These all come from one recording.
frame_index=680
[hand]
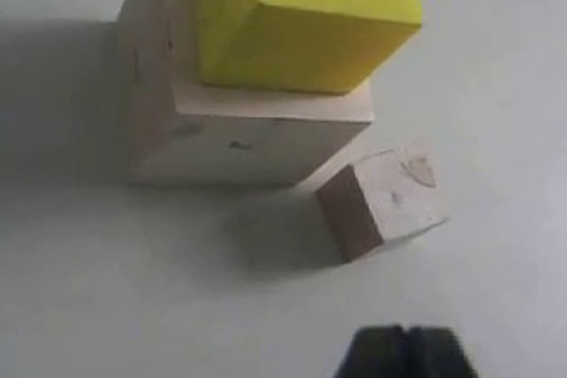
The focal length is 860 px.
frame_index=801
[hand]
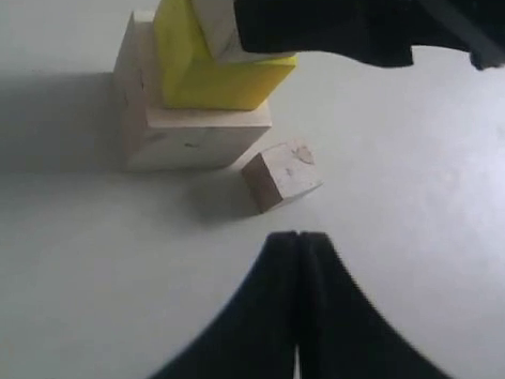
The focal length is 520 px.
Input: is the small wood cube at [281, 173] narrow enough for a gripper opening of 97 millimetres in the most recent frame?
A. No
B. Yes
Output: B. Yes
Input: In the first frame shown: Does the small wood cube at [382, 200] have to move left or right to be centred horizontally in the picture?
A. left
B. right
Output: A. left
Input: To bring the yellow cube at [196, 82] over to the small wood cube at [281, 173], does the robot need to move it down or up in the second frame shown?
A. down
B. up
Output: A. down
